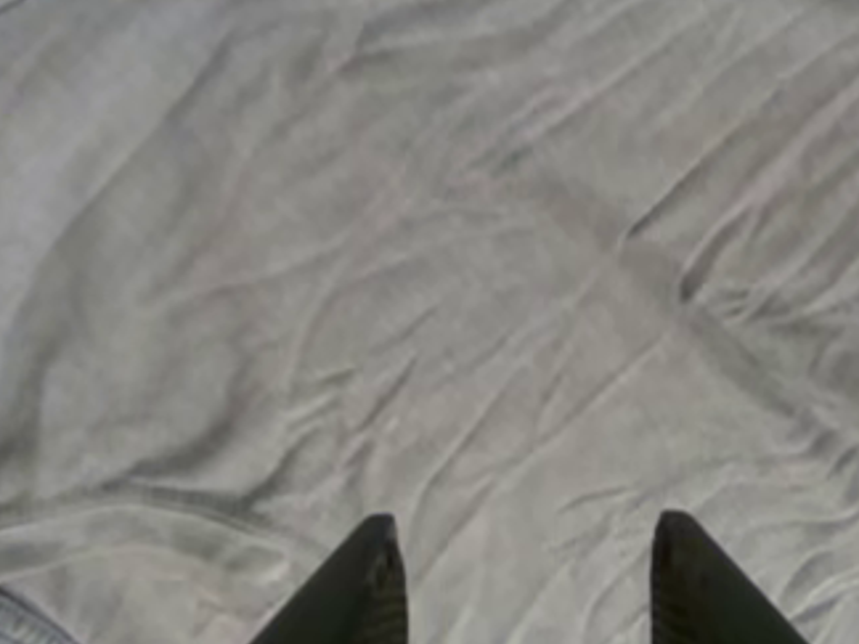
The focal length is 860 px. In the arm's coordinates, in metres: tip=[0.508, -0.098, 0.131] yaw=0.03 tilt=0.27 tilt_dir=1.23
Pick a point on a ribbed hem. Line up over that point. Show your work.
Ribbed hem: at (1, 629)
Going straight down, the gripper lands at: (483, 277)
Gap right in the picture ≈ -0.132 m
Gap up in the picture ≈ -0.096 m
Picture right, in the arm's axes = (cos(yaw), sin(yaw)) = (cos(0.03), sin(0.03)) = (1.000, 0.030)
Picture up, in the arm's axes = (-sin(yaw), cos(yaw)) = (-0.030, 1.000)
Move = gap right × picture right + gap up × picture up = -0.132 × (1.000, 0.030) + (-0.096) × (-0.030, 1.000) = (-0.129, -0.100) m
Goal = tip + move = (0.508, -0.098) + (-0.129, -0.100) = (0.379, -0.198) m
Length of the move = √((-0.129)² + (-0.100)²) = 0.163 m
Lined up before moving (within 0.02 m)? 0.163 ≥ 0.02, so no
